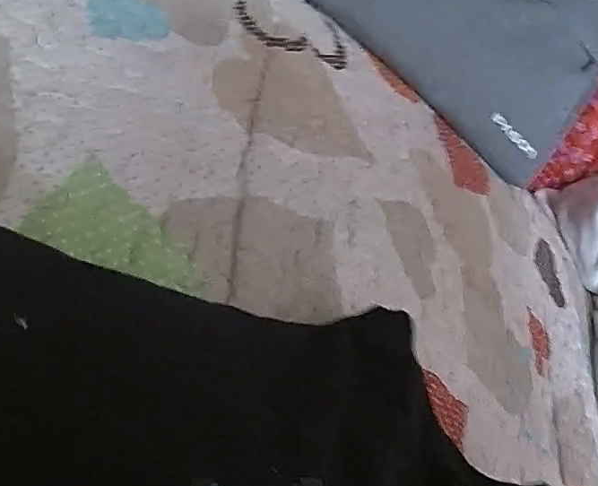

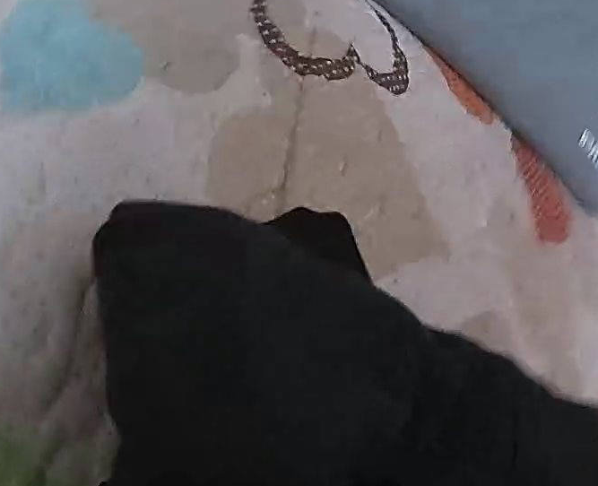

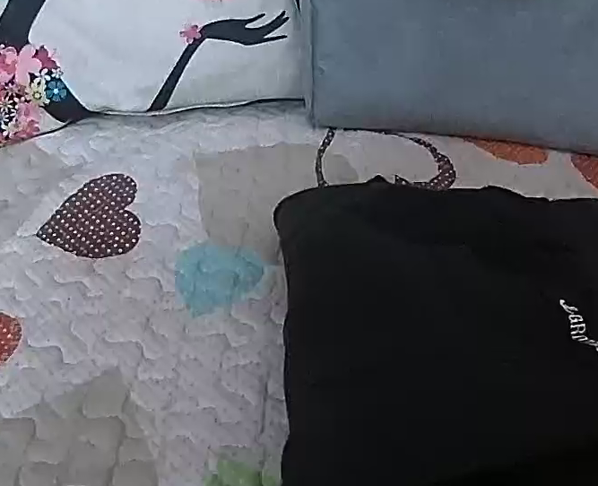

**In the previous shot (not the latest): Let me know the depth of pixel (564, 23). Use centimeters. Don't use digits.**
thirty-four centimetres

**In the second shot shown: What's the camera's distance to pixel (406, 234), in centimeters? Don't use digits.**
twenty-three centimetres

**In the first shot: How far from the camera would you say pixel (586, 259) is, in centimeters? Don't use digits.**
sixty-five centimetres

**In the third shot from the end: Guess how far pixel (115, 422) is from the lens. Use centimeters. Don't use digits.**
fourteen centimetres

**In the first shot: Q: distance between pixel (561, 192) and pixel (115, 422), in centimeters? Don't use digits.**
seventy-five centimetres

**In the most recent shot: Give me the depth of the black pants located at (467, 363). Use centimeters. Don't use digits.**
eighteen centimetres

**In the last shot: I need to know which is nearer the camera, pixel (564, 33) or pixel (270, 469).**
pixel (270, 469)

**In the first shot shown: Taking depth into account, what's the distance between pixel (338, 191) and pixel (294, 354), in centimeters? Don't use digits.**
thirteen centimetres

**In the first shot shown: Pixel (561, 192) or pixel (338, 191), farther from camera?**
pixel (561, 192)

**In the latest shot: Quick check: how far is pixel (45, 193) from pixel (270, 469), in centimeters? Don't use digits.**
twenty-six centimetres

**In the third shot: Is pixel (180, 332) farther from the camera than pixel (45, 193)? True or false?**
false

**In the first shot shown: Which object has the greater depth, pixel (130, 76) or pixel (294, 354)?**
pixel (130, 76)

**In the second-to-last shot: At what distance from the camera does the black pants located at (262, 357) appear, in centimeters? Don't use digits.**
eleven centimetres

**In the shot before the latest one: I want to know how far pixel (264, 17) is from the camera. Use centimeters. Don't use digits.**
twenty-four centimetres

